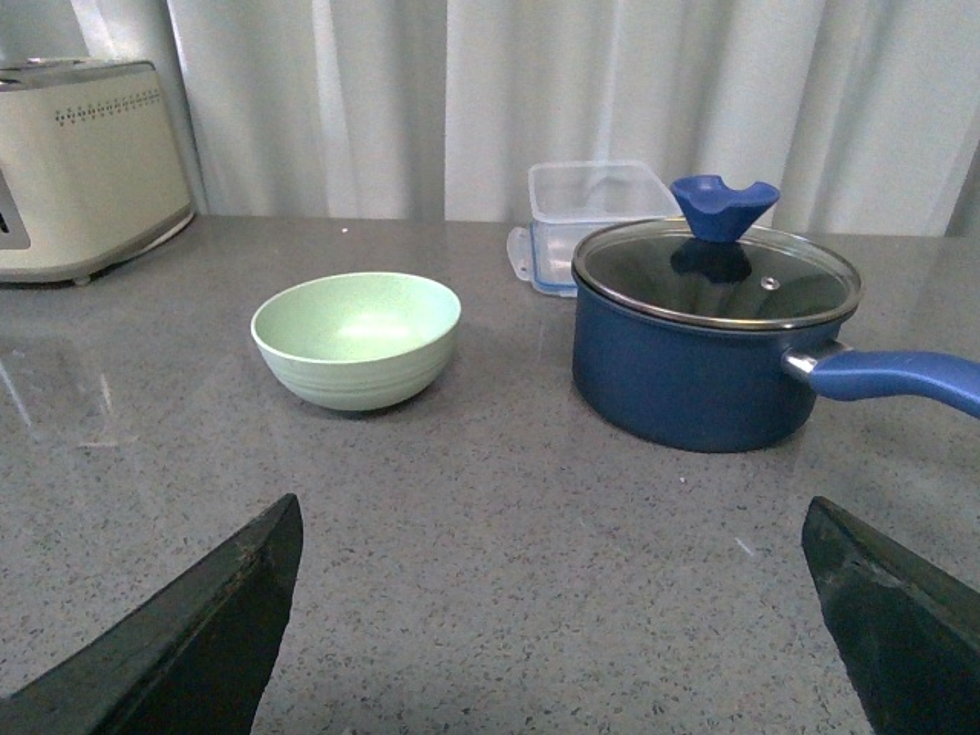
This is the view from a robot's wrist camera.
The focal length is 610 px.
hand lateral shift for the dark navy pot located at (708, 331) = right: 10.2 centimetres
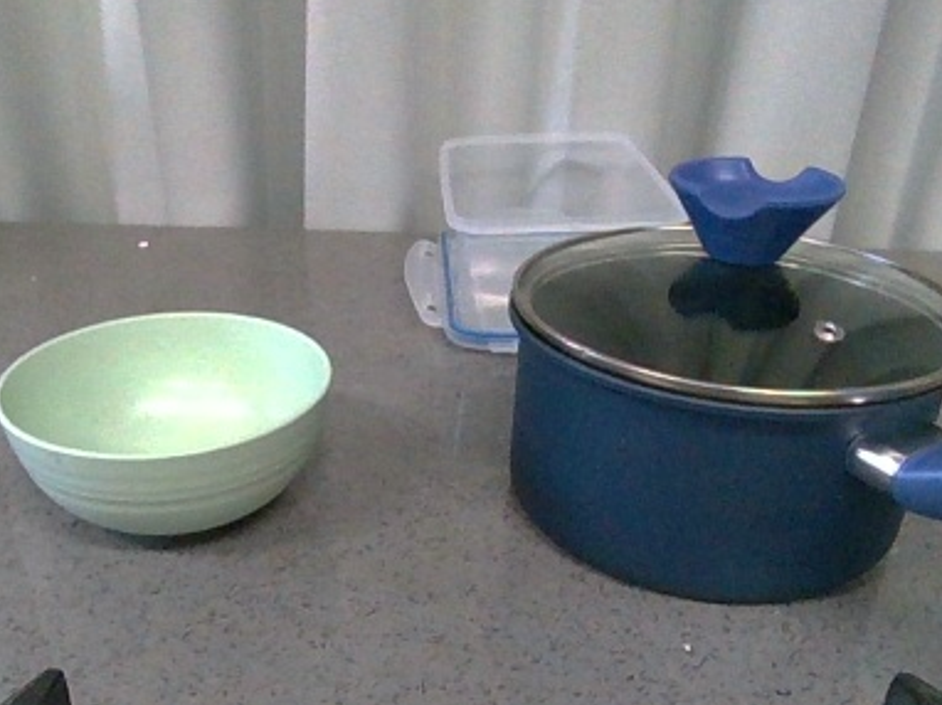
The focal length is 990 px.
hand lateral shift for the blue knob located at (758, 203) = right: 12.4 centimetres
